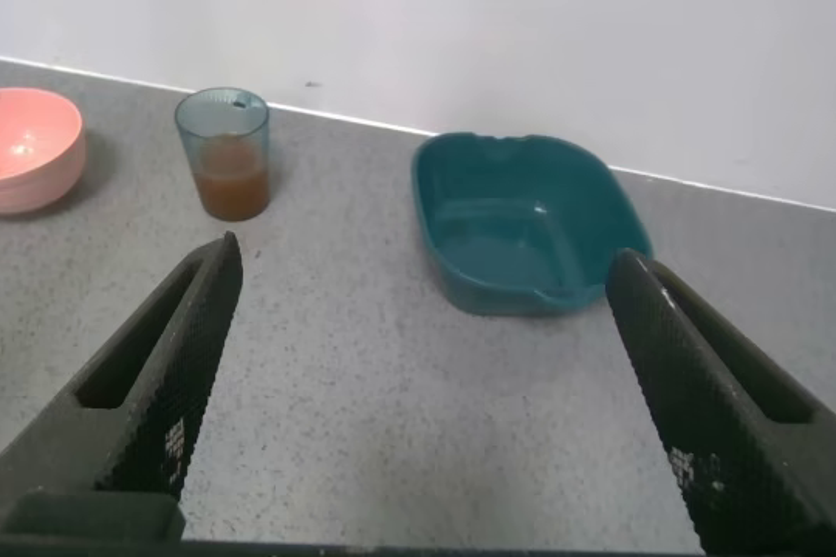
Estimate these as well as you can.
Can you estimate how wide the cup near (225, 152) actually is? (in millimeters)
roughly 73 millimeters

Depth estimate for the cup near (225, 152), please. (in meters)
roughly 0.448 meters

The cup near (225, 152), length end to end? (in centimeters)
roughly 12.7 centimeters

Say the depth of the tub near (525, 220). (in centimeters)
roughly 56.0 centimeters

